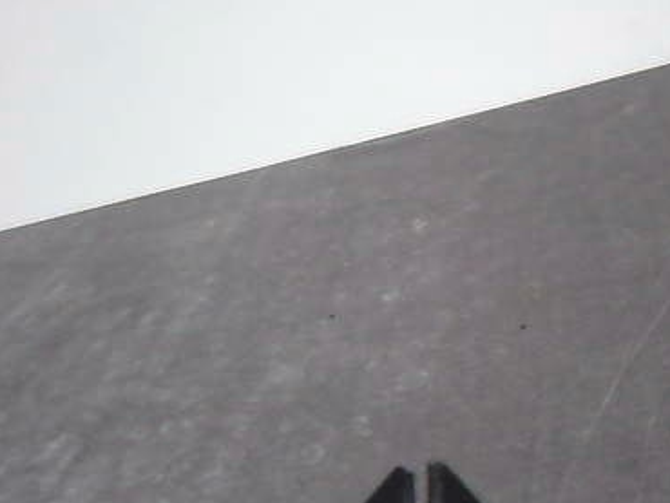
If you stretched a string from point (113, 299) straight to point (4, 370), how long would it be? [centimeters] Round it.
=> About 9cm
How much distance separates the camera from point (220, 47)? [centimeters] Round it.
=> About 76cm
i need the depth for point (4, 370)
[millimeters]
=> About 620mm
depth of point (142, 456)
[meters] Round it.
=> About 0.47m
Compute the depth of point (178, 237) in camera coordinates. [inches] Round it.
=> About 28in
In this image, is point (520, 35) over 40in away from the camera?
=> No
